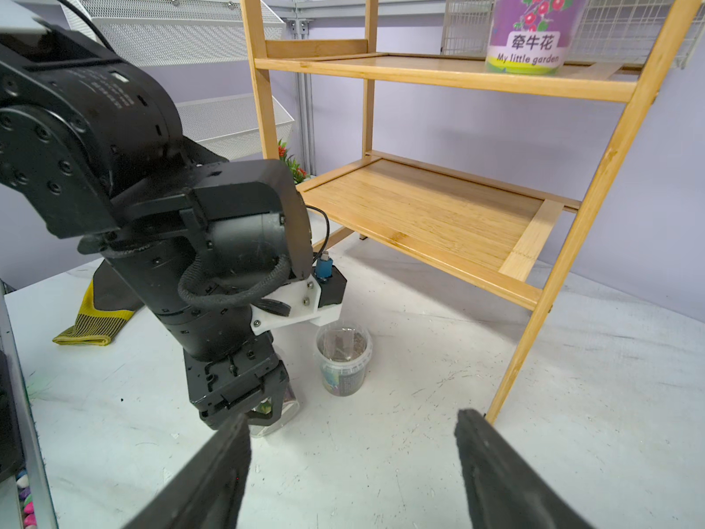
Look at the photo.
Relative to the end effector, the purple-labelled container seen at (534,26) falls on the right.
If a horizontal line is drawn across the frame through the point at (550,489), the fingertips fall above it.
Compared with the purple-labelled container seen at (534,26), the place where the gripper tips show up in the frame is lower.
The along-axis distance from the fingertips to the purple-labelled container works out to 18 centimeters.
